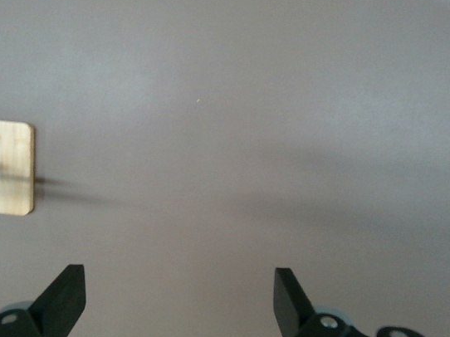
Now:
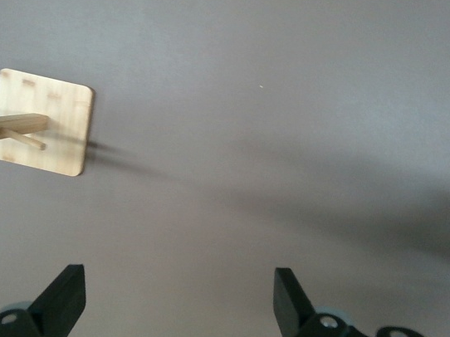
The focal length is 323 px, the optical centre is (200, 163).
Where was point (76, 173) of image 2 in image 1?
[26, 212]
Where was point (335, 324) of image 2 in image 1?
on the gripper
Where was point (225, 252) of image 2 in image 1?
[190, 273]
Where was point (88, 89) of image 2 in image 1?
[26, 125]
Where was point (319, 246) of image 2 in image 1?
[285, 254]
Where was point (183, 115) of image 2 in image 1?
[126, 139]
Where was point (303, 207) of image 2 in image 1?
[261, 216]
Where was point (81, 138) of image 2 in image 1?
[27, 175]
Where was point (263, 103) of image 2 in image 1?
[203, 116]
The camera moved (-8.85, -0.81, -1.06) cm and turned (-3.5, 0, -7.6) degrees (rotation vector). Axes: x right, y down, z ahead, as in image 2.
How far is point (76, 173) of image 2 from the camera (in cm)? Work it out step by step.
Match in image 1: (26, 212)
Lens distortion: small
With the camera's turn undone = (26, 212) rotated by (3.5, 0, 7.6) degrees = (23, 169)
Disparity in x = 23 - 76 = -53 px
Pixels from centre = 23 - 200 = -177 px
Depth = (focal length · move right - pixels from centre · move ahead) / disparity = (323 · (-8.85) - (-177) · (-1.06)) / (-53) = (-2858.55 - 187.62) / (-53) = -3046.17 / (-53) = 57.5 cm
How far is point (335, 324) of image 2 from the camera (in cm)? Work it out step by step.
Match in image 1: it moves with the camera, so can't triangulate
Depth by eye ≈ 10.2 cm
